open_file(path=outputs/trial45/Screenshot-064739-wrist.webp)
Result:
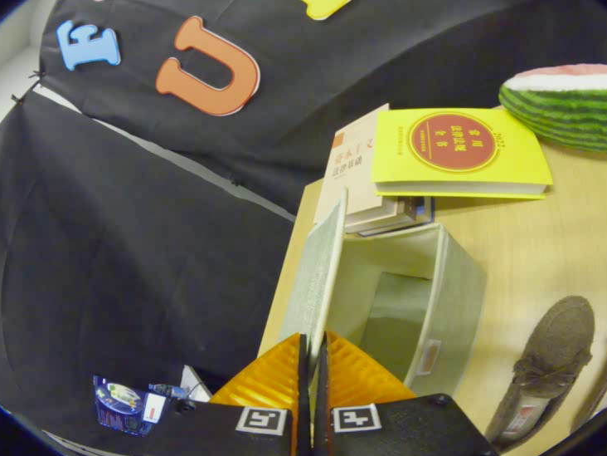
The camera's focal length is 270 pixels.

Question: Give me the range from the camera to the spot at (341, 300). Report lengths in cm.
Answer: 38.4 centimetres

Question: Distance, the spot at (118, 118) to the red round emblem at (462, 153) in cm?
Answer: 114.3 centimetres

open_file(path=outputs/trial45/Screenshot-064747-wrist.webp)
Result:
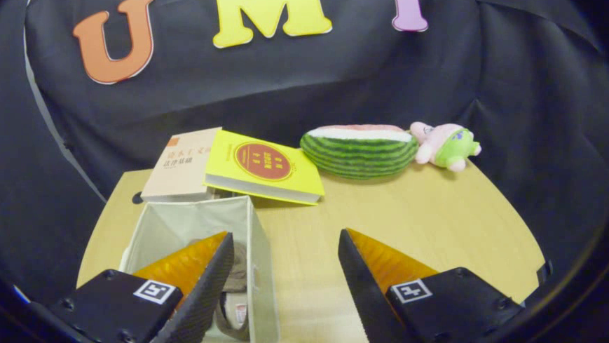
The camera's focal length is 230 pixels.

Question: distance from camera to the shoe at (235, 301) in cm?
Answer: 32.5 centimetres

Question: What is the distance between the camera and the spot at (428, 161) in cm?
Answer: 63.8 centimetres

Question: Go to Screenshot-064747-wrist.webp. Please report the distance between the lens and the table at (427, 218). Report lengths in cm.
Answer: 47.0 centimetres

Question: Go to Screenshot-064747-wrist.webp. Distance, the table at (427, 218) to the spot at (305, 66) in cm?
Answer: 58.8 centimetres

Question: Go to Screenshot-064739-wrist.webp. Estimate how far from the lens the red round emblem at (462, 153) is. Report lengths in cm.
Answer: 32.7 centimetres

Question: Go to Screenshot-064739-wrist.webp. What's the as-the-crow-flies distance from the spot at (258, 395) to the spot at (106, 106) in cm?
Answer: 119.5 centimetres

